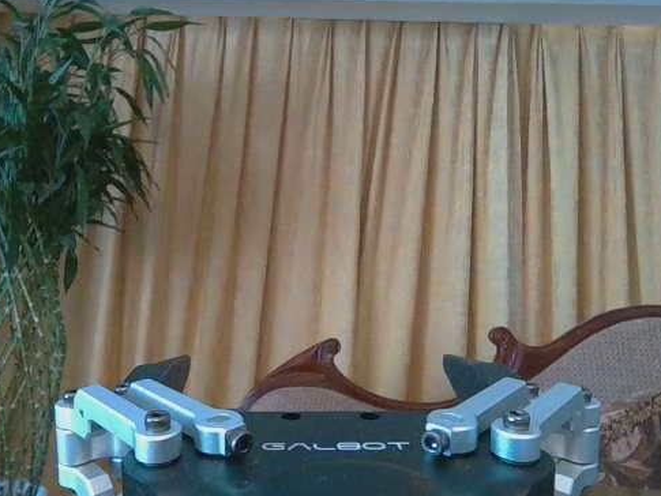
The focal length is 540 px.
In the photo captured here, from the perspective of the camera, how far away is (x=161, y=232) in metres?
2.388

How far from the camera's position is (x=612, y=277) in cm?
238.2

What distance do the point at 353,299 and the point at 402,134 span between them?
0.782 meters

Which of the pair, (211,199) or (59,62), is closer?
(59,62)

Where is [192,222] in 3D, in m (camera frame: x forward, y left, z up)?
(2.395, 0.625, 0.114)

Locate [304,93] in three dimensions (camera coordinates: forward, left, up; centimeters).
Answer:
(247.7, 12.2, 71.7)

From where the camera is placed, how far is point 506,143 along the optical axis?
2.408m

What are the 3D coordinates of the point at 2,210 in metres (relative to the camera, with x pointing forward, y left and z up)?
(1.650, 1.060, 0.121)

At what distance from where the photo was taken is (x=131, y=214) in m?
2.395

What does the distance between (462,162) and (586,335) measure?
3.074 ft

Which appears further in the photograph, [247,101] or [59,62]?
[247,101]

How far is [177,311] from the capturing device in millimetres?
2352

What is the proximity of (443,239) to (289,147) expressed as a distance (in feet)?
2.626

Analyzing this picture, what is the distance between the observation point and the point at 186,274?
2368 mm

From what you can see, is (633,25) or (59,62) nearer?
(59,62)

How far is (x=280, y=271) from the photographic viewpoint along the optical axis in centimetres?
237.7

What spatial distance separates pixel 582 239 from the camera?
240.5 cm

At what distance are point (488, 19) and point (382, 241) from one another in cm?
112.5

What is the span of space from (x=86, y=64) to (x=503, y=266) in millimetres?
1826

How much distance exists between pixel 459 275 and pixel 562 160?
27.40 inches

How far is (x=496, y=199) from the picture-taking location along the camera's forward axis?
2371 mm
